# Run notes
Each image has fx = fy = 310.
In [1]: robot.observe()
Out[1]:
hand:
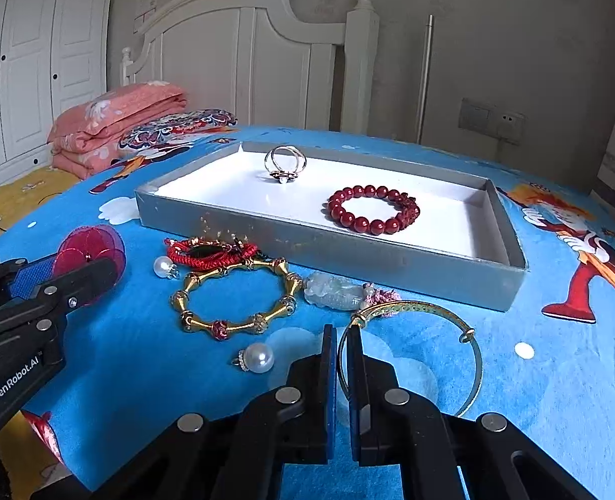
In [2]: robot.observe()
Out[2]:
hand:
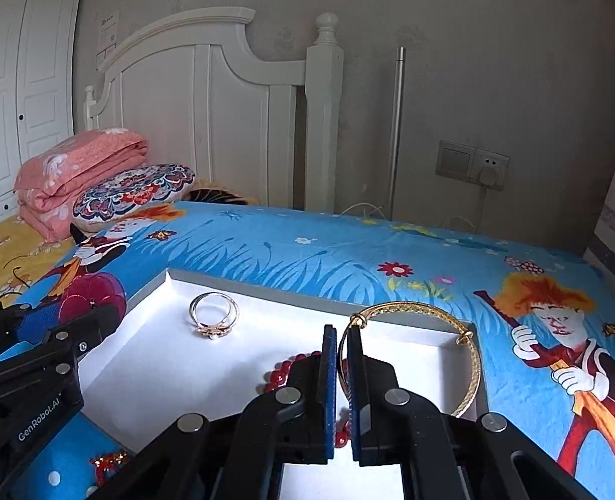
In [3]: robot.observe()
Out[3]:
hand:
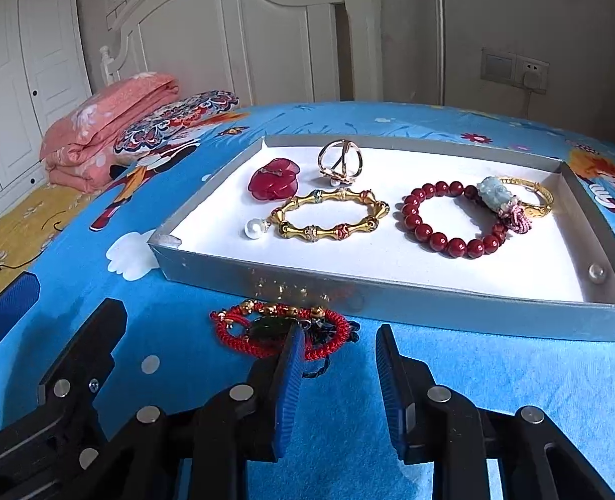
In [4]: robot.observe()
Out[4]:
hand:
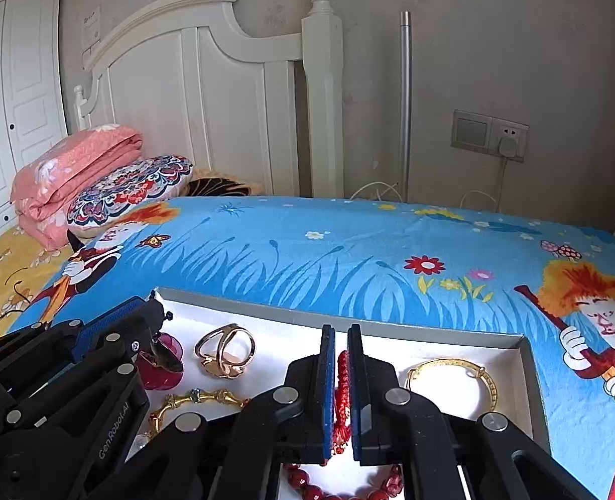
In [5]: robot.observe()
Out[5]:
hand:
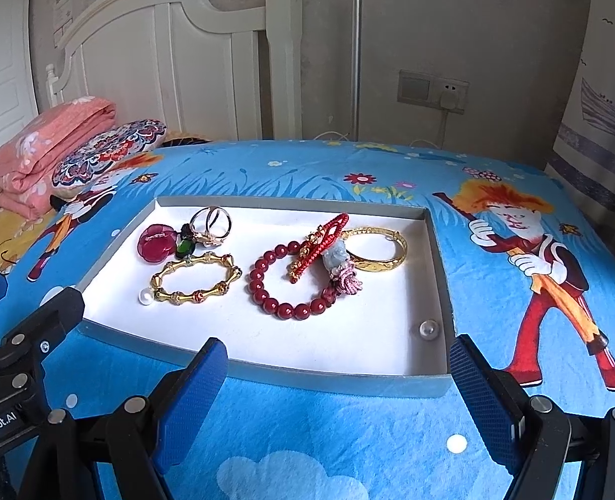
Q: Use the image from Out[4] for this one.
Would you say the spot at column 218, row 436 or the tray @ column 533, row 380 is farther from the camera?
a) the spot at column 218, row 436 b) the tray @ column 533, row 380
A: b
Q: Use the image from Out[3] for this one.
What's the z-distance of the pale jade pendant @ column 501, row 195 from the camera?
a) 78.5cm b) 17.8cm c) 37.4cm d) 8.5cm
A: b
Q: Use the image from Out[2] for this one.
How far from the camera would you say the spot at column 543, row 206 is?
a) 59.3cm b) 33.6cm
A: a
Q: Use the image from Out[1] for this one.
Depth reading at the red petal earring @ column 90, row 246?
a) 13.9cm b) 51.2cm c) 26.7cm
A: a
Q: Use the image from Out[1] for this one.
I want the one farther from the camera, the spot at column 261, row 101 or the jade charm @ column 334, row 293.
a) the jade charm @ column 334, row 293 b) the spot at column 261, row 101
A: b
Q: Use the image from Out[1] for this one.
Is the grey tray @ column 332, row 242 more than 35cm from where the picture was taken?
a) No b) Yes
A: a
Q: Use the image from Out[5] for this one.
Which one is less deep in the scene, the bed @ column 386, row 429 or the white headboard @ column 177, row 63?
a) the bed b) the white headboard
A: a
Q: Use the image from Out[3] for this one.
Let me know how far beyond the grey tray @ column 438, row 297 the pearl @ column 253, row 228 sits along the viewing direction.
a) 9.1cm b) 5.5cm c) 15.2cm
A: a
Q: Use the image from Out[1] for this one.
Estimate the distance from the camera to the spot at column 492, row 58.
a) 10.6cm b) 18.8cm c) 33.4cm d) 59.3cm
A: d
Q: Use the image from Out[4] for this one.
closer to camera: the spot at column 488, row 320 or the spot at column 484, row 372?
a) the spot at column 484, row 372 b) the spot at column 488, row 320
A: a
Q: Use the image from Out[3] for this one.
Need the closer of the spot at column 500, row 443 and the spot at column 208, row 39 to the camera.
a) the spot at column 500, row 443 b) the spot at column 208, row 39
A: a
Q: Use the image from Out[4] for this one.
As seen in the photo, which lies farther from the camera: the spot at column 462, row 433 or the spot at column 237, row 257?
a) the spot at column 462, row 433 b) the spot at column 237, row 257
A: b
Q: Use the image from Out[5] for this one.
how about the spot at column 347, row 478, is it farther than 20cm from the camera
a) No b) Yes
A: a
